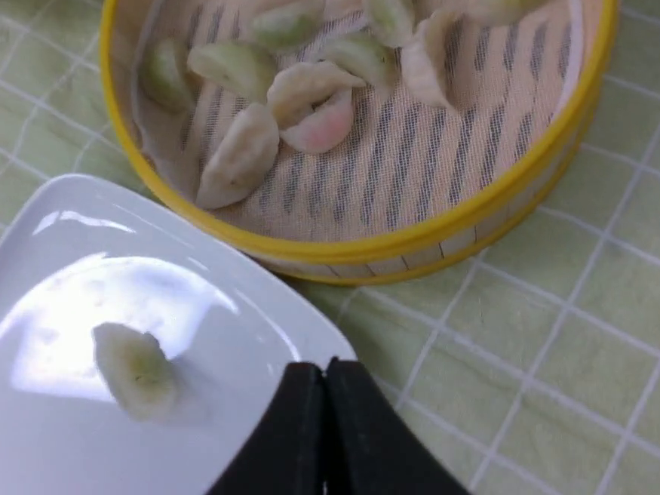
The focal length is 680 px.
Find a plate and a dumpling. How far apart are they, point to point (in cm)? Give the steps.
Plate: at (4, 424), depth: about 39.9 cm
Dumpling: at (243, 160), depth: about 36.5 cm
Difference across the image: about 20.6 cm
Depth difference = 39.9 - 36.5 = 3.4 cm
Distance = sqrt(difference across the image^2 + depth difference^2) = sqrt(20.6^2 + 3.4^2) = 20.9 cm
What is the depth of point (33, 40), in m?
0.488
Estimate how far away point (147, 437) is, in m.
0.375
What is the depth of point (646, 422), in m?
0.317
